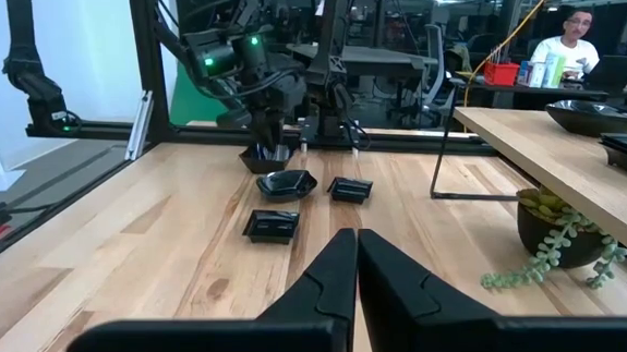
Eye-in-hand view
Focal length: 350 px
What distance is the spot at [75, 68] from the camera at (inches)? 106.0in
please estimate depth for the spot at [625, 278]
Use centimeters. 36.8cm
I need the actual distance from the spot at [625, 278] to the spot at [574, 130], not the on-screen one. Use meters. 0.173m
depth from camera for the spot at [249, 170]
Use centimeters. 62.4cm
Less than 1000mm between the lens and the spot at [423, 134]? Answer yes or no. yes
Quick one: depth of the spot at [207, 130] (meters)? 0.777m
